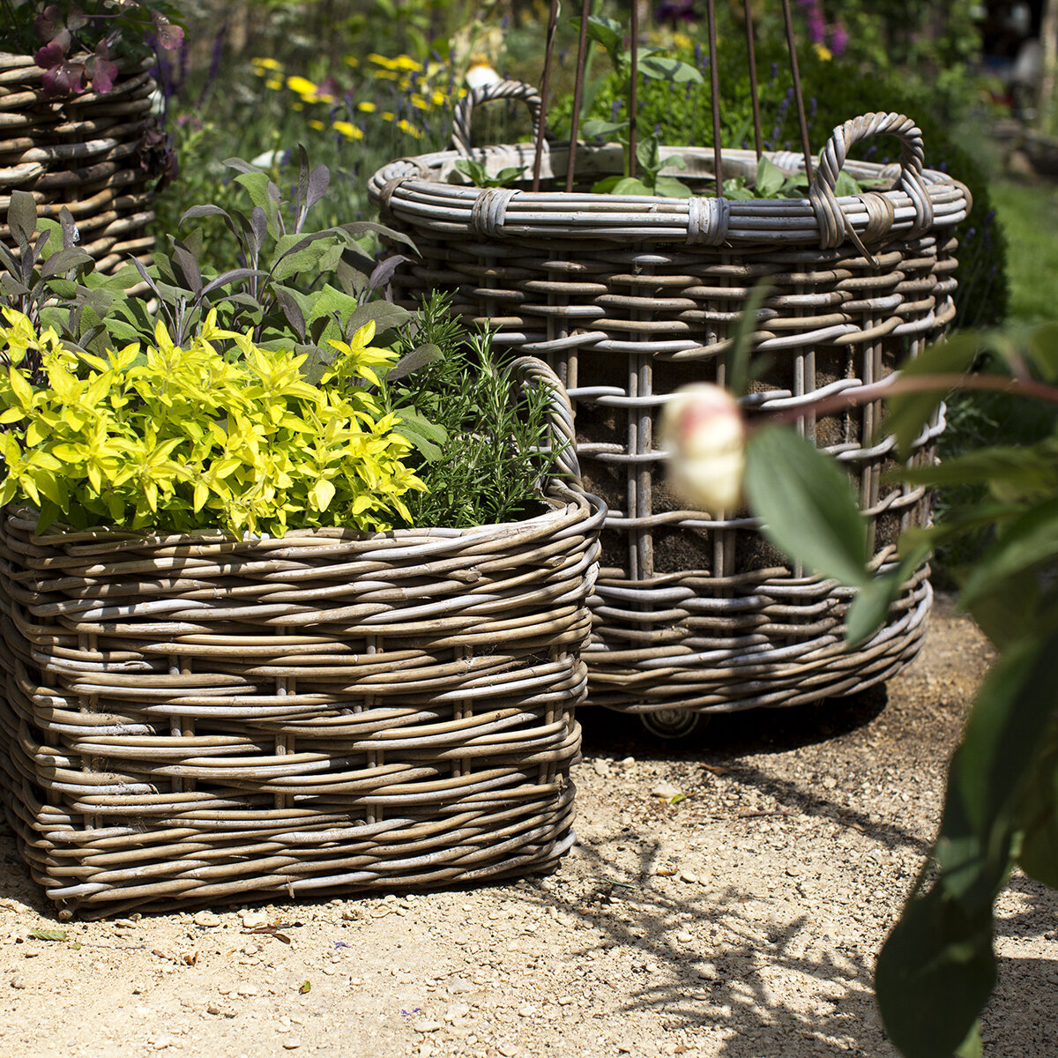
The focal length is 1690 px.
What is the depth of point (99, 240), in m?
1.869
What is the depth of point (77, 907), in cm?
153.4
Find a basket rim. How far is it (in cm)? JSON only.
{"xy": [655, 215], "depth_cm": 164.0}
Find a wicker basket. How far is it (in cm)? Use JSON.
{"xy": [671, 337], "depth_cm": 169.3}
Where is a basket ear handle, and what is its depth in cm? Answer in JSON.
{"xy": [871, 200], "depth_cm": 167.6}
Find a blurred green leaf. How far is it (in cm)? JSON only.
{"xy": [806, 504], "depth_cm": 97.0}
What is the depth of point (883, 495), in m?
1.828
